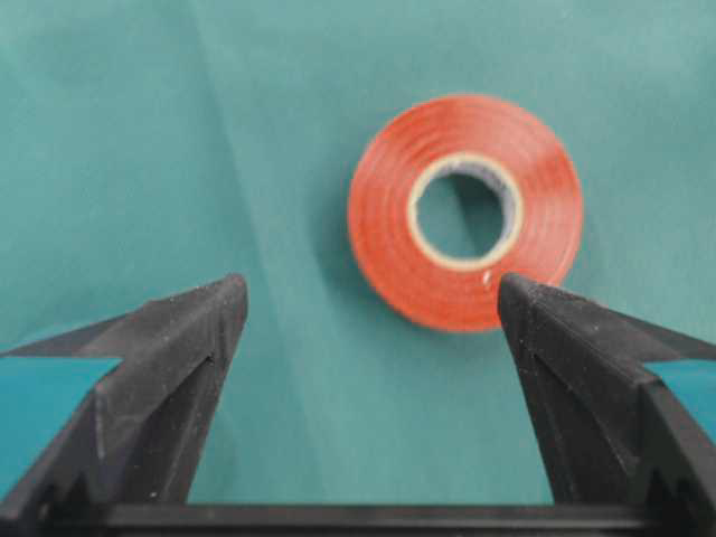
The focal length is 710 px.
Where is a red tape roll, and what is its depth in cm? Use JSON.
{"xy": [481, 137], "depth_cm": 22.6}
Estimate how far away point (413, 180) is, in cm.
22.7
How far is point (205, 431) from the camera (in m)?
0.141
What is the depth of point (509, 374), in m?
0.240
